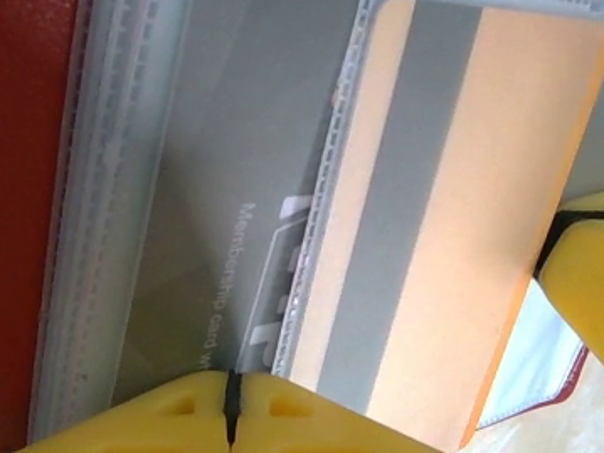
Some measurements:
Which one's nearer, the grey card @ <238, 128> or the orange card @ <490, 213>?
The grey card.
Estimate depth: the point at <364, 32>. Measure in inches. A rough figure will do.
Around 3 in.
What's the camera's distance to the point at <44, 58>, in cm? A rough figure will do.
Around 6 cm.
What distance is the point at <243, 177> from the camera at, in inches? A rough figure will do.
Around 3 in.
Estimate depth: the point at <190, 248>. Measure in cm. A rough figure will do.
Around 8 cm.
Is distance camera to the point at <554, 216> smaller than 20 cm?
Yes.
